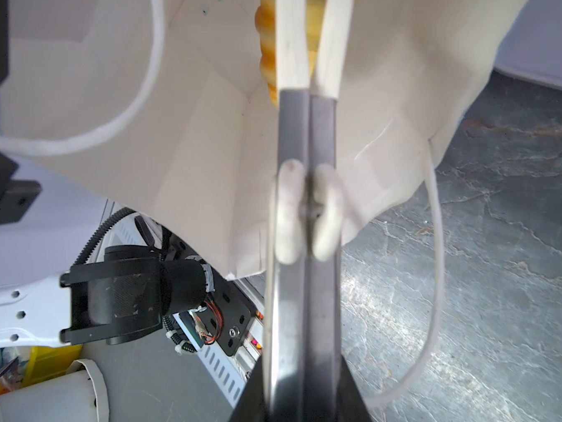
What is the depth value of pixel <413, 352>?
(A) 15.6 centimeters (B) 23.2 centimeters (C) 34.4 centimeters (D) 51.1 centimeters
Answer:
B
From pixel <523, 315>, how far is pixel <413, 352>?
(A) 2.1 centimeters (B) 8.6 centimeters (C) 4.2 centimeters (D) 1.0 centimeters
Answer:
B
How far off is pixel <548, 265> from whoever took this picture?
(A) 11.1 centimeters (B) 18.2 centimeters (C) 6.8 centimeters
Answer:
B
